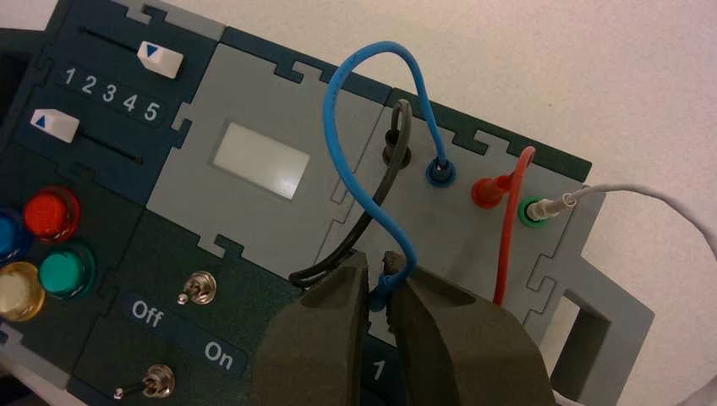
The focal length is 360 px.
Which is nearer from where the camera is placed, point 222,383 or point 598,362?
point 598,362

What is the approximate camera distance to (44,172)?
8.12 inches

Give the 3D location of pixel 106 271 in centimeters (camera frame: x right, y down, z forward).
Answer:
(-13.7, 3.7, 19.6)

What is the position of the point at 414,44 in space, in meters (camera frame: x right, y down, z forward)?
(0.044, -0.119, 0.268)

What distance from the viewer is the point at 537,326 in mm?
161

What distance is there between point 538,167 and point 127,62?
0.746 feet

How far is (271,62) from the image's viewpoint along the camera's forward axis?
19.1 cm

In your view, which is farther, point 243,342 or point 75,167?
point 75,167

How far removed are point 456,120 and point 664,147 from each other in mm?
172

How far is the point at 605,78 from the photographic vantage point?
247 millimetres

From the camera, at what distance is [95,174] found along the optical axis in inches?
7.93

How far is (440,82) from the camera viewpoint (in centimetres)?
26.3

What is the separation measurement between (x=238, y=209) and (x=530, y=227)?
0.469ft

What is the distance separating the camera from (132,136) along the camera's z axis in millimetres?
200

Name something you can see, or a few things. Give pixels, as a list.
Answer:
- looped wire (341,161)

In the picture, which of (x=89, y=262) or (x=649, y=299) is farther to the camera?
(x=649, y=299)

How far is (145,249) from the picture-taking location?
0.194m

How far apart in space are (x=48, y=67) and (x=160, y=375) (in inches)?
7.46
